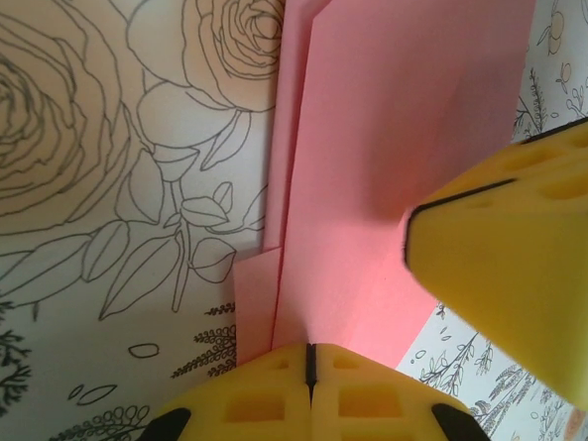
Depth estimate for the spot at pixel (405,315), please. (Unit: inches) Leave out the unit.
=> 4.6
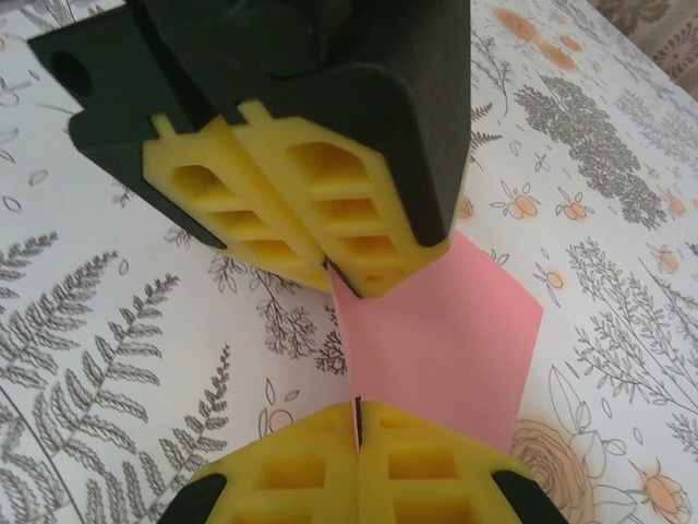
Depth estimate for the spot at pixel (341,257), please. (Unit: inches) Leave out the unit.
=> 3.4
